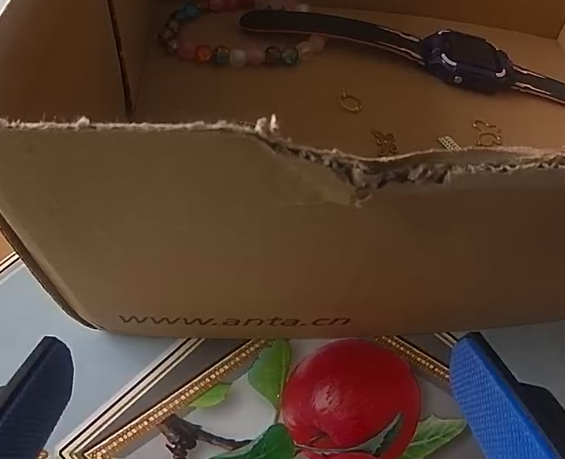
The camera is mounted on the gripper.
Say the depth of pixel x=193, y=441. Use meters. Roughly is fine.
0.15 m or so.

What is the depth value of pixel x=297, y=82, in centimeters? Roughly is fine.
The depth is 22 cm.

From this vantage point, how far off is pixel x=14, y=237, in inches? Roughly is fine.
The depth is 4 in.

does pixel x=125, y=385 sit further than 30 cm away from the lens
no

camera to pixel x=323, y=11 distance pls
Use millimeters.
It's roughly 262 mm from the lens.

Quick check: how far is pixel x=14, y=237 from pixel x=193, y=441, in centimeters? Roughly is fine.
Estimated: 9 cm.

